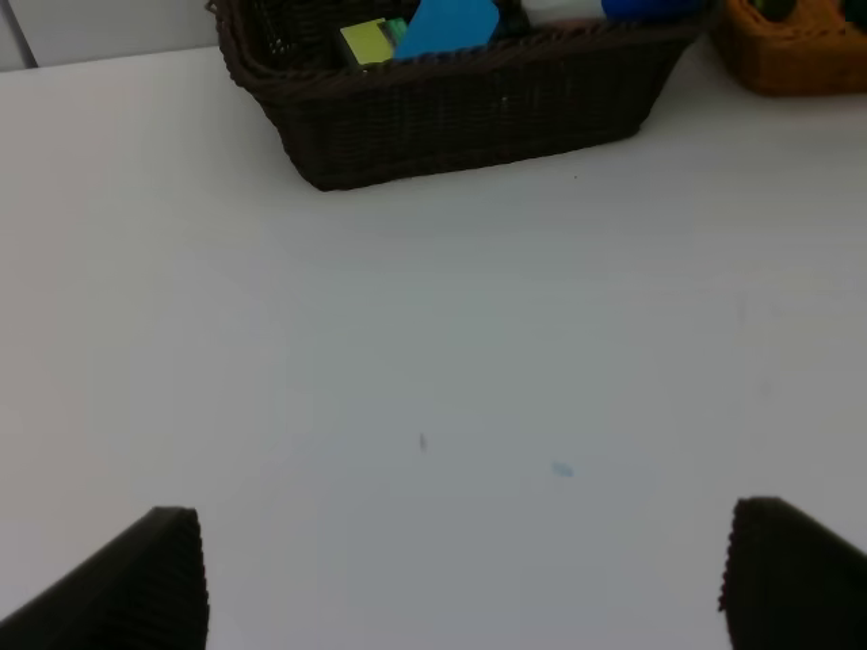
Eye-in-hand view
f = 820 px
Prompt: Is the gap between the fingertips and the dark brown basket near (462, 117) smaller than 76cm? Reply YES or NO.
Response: YES

